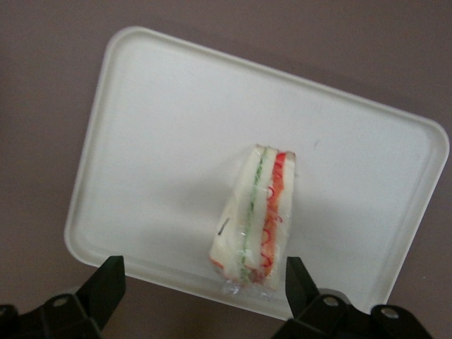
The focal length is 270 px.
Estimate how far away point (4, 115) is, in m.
0.300
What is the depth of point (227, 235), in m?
0.253
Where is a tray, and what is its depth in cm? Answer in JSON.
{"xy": [155, 126], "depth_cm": 29.7}
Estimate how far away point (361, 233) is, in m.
0.311
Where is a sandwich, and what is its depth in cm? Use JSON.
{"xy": [256, 219], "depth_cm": 24.9}
